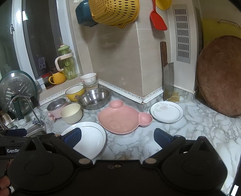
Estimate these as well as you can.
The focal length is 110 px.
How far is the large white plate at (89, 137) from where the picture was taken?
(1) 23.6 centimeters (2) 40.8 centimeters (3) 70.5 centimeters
2
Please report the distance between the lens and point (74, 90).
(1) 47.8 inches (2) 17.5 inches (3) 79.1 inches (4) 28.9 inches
4
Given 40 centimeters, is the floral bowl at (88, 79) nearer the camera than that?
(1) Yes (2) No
2
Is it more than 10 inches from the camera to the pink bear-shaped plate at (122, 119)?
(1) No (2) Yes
2
